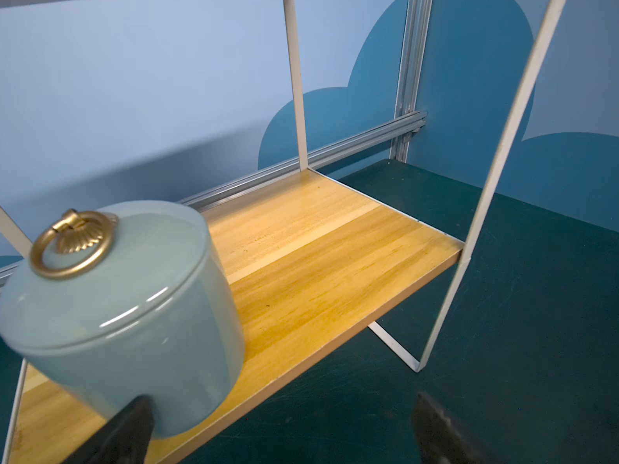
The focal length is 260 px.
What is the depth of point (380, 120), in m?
0.650
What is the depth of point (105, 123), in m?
0.392
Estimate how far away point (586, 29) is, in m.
0.383
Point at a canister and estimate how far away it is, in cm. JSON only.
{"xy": [122, 308], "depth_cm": 7.3}
